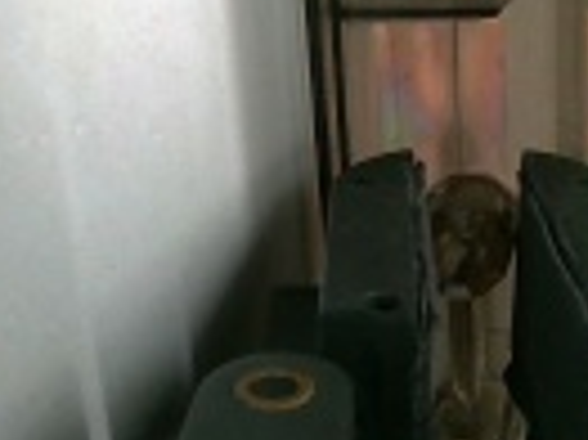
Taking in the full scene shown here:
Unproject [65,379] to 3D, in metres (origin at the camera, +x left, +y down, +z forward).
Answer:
(0.015, 0.010, 0.067)

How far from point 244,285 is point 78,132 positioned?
0.078 ft

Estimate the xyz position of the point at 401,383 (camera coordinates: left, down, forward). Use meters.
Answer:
(-0.008, 0.012, 0.070)

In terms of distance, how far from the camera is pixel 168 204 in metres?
0.08

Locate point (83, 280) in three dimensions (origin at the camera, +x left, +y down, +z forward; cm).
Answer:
(1.4, 0.4, 6.8)

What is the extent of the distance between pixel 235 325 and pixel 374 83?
28 millimetres

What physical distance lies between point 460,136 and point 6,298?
0.159 feet

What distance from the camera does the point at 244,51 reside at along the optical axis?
9.1 centimetres

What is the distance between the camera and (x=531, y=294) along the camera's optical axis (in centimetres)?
8.5

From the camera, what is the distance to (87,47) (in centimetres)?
6.7

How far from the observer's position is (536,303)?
84 millimetres

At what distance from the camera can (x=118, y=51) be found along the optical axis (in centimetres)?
7.0

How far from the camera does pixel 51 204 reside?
6.4cm

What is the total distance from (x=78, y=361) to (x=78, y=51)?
0.02 m

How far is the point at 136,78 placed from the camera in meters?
0.07

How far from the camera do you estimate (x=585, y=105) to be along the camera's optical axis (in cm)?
8.9

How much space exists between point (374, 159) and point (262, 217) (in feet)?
0.04
